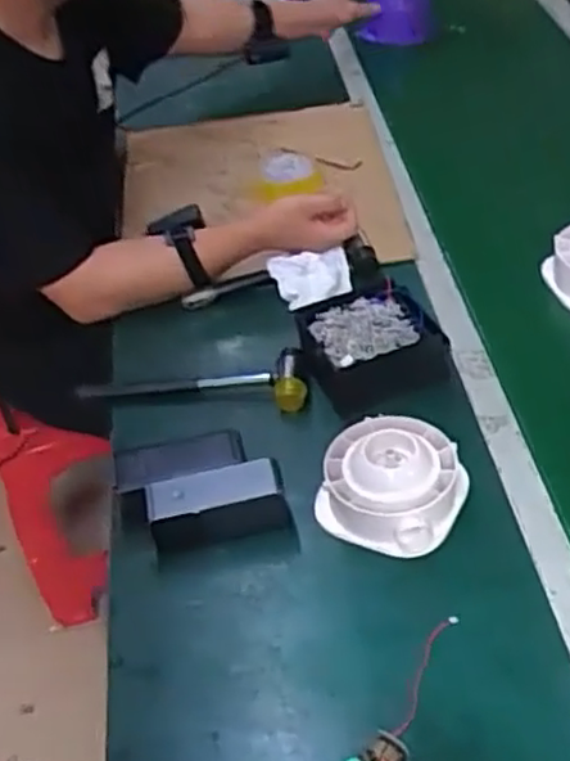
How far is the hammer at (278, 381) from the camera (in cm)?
95.2
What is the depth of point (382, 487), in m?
0.797
